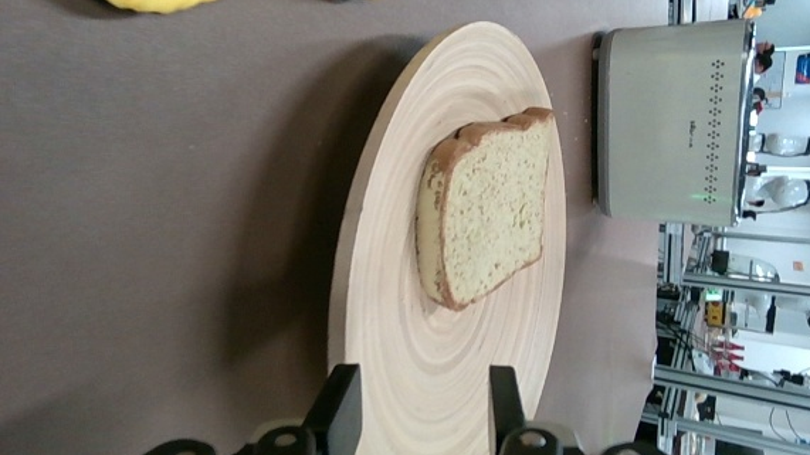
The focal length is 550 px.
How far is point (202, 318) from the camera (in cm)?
20.5
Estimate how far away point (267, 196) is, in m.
0.230
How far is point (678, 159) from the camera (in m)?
0.662
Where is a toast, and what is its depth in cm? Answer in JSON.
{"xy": [490, 210], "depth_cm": 34.1}
